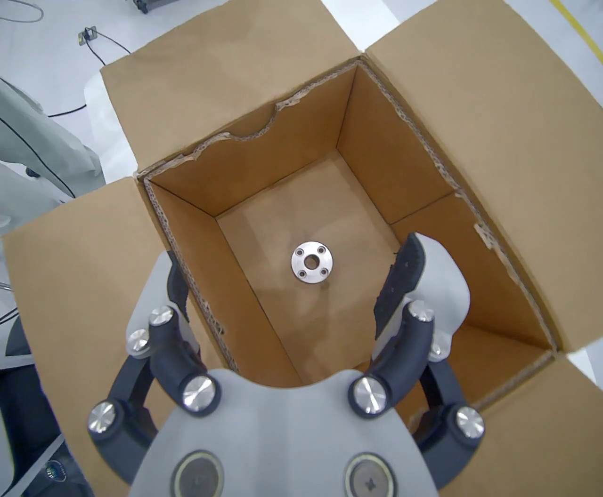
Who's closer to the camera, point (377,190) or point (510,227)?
point (510,227)
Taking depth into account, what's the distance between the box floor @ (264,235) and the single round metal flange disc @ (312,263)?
0.081 m
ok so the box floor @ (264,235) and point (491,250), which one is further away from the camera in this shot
the box floor @ (264,235)
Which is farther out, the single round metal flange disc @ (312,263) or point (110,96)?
the single round metal flange disc @ (312,263)
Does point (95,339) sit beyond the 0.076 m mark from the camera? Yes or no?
yes
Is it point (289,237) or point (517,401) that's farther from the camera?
point (289,237)
